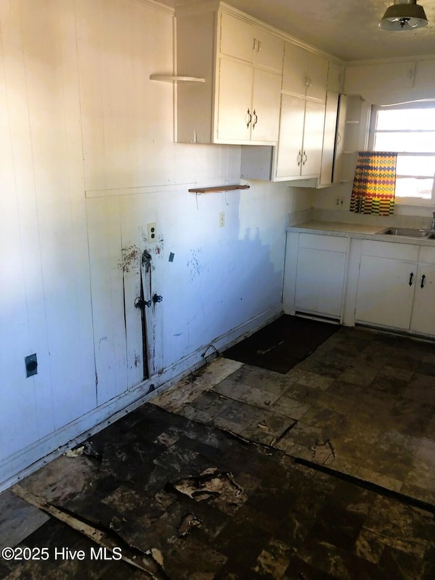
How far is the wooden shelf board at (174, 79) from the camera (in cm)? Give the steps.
Edge pixels: (149, 76), (205, 80)
Actual size ≈ 34.1 cm
Size in pixels = √((205 - 149)² + (80 - 76)²) = 56 px
Focal length ≈ 480 px
Distance from the camera = focal length × actual size / size in pixels = 480 × 34.1 / 56 = 292.3 cm
